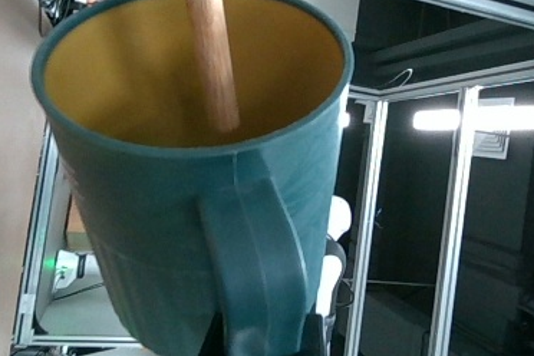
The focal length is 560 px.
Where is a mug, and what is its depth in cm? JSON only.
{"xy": [205, 220], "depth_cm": 11.4}
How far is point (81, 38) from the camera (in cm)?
14.2
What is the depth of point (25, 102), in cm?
138.2
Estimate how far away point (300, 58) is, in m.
0.163
